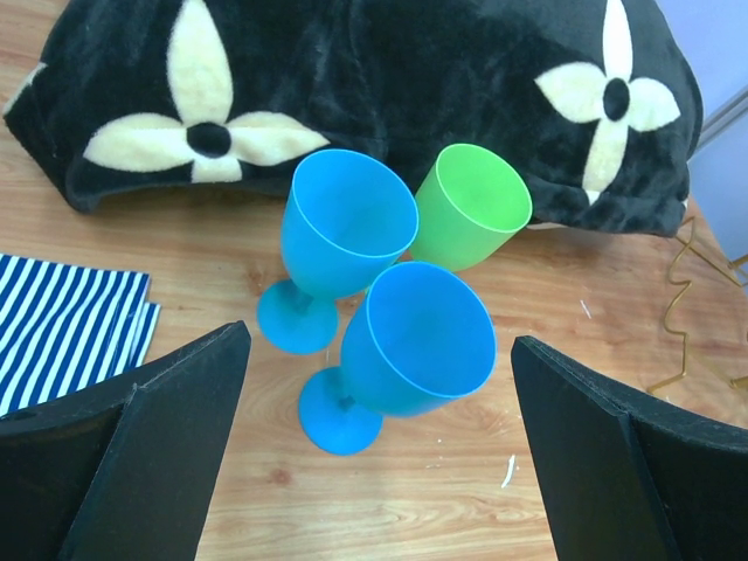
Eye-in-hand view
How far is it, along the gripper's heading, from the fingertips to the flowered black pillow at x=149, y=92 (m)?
0.207
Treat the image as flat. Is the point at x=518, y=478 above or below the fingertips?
Below
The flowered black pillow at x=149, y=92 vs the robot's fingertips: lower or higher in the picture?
Higher
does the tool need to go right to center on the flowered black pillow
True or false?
False
